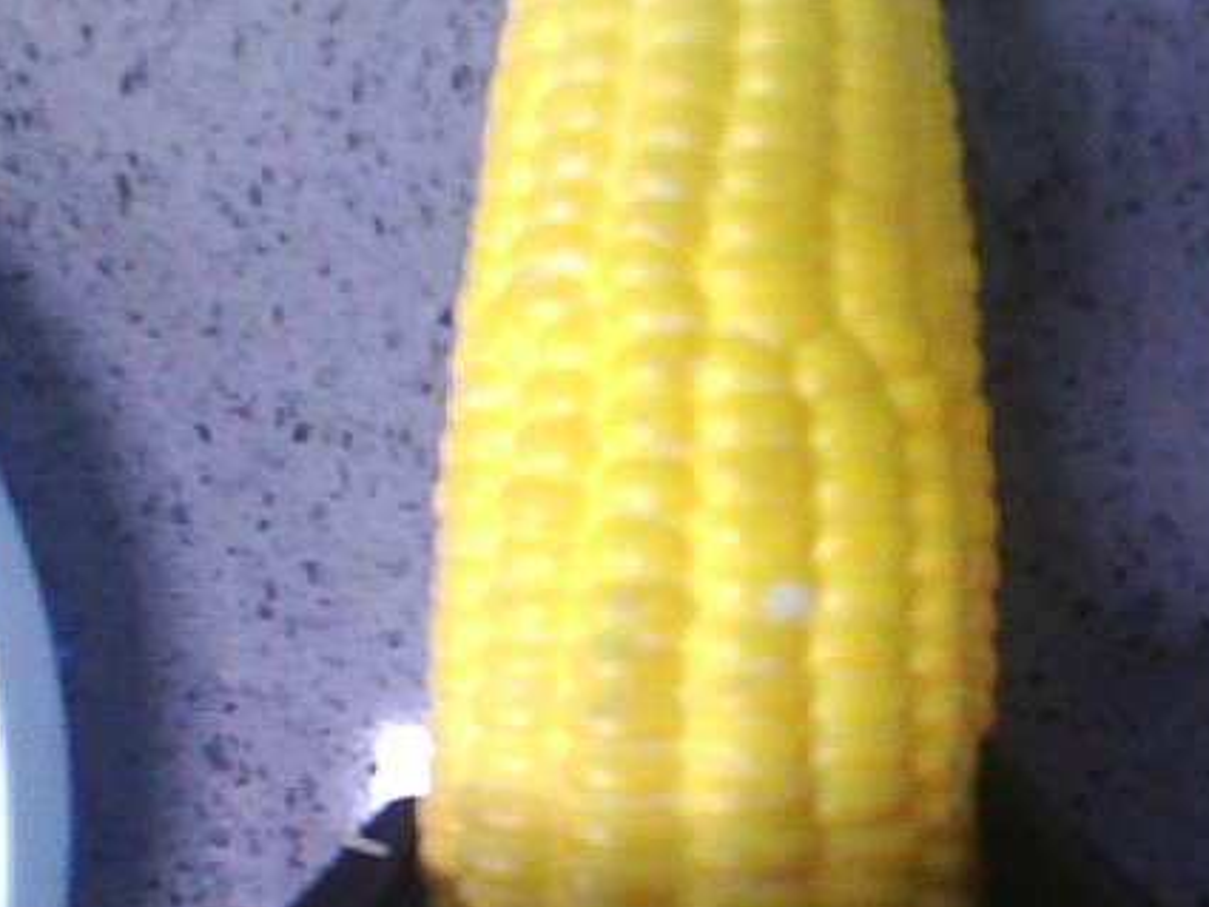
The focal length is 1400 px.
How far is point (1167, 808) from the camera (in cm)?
13.3
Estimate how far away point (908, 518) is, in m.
0.10
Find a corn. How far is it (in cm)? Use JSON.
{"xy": [715, 555], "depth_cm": 9.3}
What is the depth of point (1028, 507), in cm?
13.8
